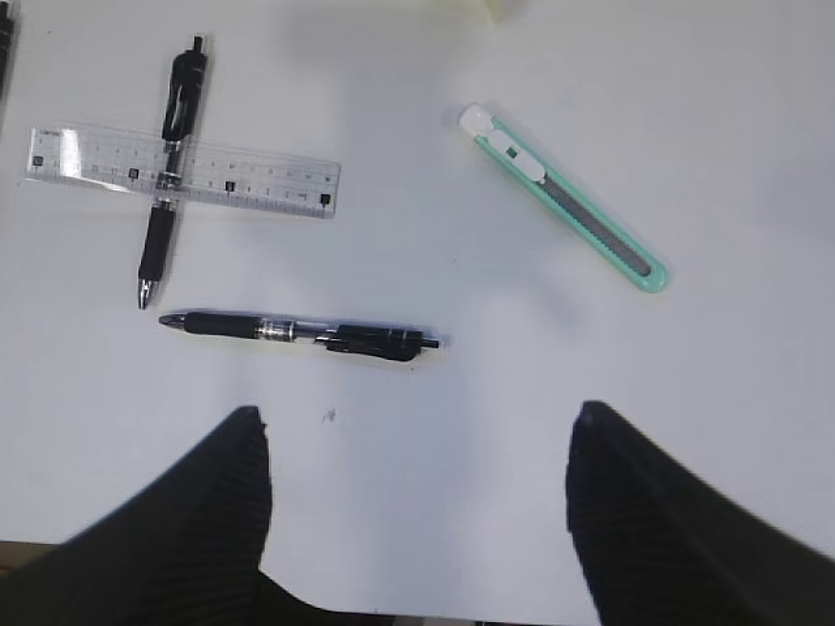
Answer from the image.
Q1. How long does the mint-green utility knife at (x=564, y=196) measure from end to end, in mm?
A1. 129 millimetres

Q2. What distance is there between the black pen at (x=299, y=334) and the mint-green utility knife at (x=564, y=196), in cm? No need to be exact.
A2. 15 centimetres

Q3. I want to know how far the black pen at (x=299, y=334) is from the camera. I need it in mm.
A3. 326 millimetres

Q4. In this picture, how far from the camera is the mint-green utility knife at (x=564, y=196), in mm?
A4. 312 millimetres

